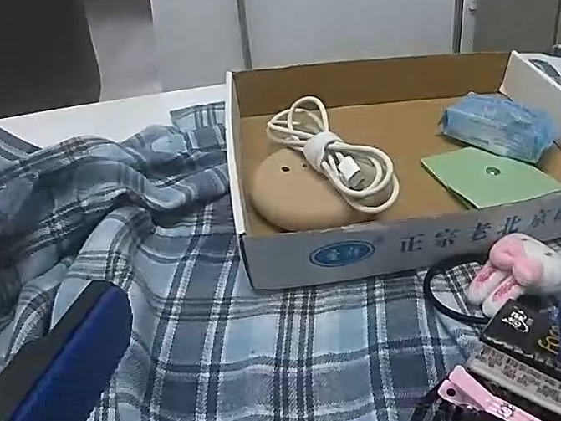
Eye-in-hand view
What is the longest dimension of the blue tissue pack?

78 millimeters.

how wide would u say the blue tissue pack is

40 millimeters.

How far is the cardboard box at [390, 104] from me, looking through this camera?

421 millimeters.

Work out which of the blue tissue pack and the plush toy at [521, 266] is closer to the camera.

The plush toy.

